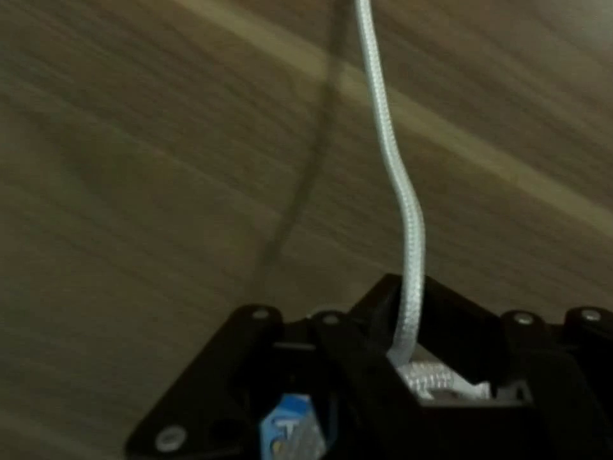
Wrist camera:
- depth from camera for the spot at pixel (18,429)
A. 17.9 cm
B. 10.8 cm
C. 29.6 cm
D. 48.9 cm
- C
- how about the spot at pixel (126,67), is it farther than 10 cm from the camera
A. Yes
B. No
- A
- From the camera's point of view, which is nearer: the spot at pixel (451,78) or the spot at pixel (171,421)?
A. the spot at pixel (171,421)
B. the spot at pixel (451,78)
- A
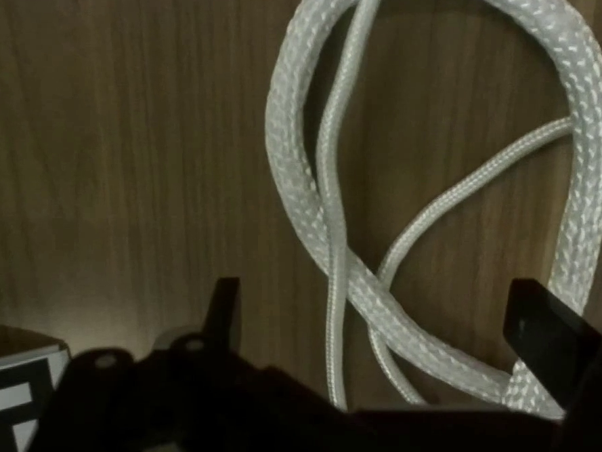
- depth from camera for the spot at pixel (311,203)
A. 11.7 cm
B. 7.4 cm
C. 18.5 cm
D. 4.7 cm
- C
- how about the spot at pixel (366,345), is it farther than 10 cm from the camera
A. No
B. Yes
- B
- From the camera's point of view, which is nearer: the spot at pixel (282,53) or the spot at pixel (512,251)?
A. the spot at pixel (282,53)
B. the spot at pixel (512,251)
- A
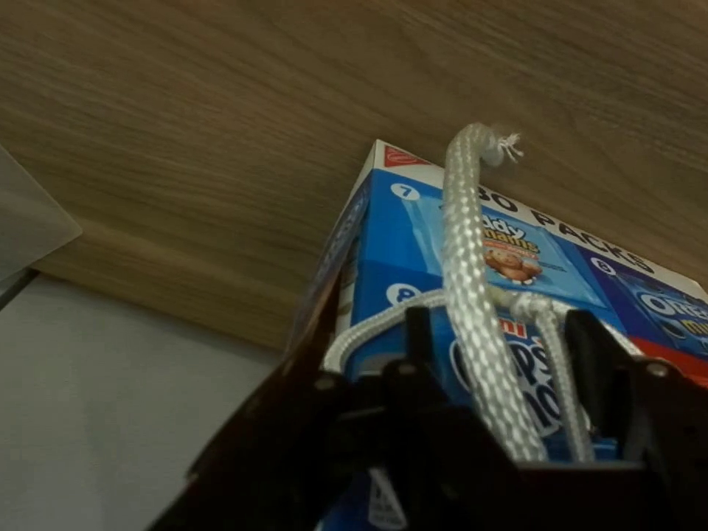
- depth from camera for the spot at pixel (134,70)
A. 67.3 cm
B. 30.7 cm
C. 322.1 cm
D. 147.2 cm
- B
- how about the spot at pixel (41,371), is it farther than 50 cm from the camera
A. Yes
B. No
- B
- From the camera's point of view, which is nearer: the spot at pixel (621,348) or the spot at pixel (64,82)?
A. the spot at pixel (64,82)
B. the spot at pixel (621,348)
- B
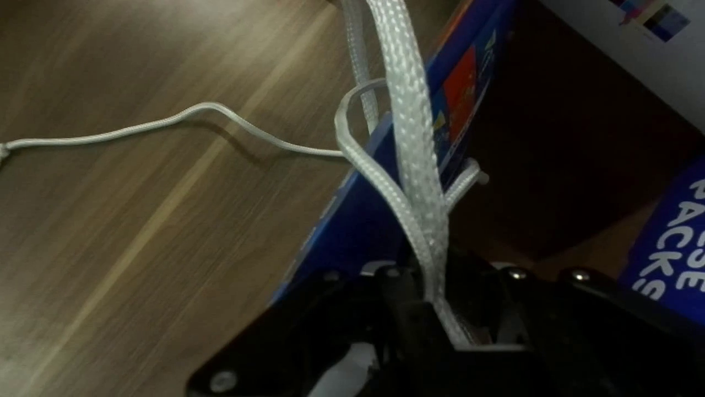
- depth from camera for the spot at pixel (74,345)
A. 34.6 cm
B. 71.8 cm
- A
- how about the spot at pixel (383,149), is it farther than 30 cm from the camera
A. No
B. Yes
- A
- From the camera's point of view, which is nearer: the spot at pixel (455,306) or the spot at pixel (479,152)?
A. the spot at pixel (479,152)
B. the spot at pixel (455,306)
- B
